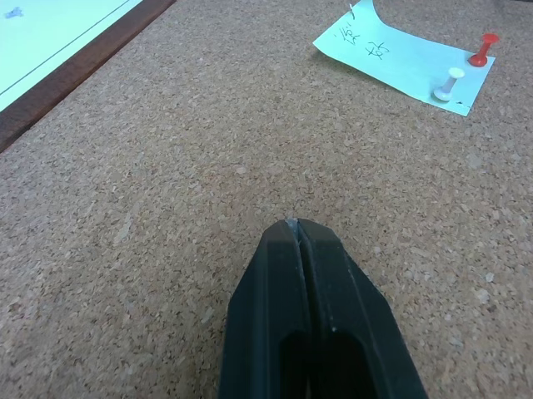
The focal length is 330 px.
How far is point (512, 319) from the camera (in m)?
0.089
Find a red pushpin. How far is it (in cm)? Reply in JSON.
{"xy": [478, 60], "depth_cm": 15.5}
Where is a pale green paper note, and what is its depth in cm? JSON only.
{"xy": [413, 64], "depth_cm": 15.8}
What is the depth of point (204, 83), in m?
0.154
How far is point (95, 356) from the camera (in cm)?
8.7
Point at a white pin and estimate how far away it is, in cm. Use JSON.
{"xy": [443, 93], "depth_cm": 14.2}
